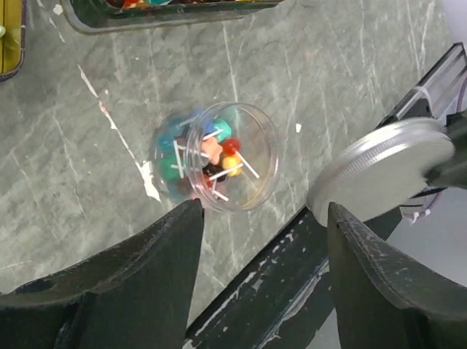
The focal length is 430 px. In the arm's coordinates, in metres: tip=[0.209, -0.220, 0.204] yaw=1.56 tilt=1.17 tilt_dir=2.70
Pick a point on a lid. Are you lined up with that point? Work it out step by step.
Lid: pixel (373, 176)
Where the gripper would land, going straight down: (68, 207)
Error right in the image ~ 0.081 m
Error up in the image ~ 0.018 m
Image right, in the arm's axes = (cos(yaw), sin(yaw)) = (cos(1.56), sin(1.56)) = (0.011, 1.000)
Image up, in the arm's axes = (-sin(yaw), cos(yaw)) = (-1.000, 0.011)
Move = error right * image right + error up * image up = 0.081 * (0.011, 1.000) + 0.018 * (-1.000, 0.011) = (-0.017, 0.081) m
Goal = tip + move = (0.209, -0.220) + (-0.017, 0.081) = (0.192, -0.139) m
Distance to move = sqrt((-0.017)**2 + 0.081**2) = 0.083 m
Lined up (within 0.02 m)? 0.083 >= 0.02, so no
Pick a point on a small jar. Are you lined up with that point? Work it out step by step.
Small jar: pixel (216, 142)
Where the gripper would land, going straight down: (68, 207)
Error right in the image ~ 0.104 m
Error up in the image ~ 0.054 m
Image right, in the arm's axes = (cos(yaw), sin(yaw)) = (cos(1.56), sin(1.56)) = (0.011, 1.000)
Image up, in the arm's axes = (-sin(yaw), cos(yaw)) = (-1.000, 0.011)
Move = error right * image right + error up * image up = 0.104 * (0.011, 1.000) + 0.054 * (-1.000, 0.011) = (-0.053, 0.105) m
Goal = tip + move = (0.209, -0.220) + (-0.053, 0.105) = (0.156, -0.115) m
Distance to move = sqrt((-0.053)**2 + 0.105**2) = 0.118 m
Lined up (within 0.02 m)? 0.118 >= 0.02, so no
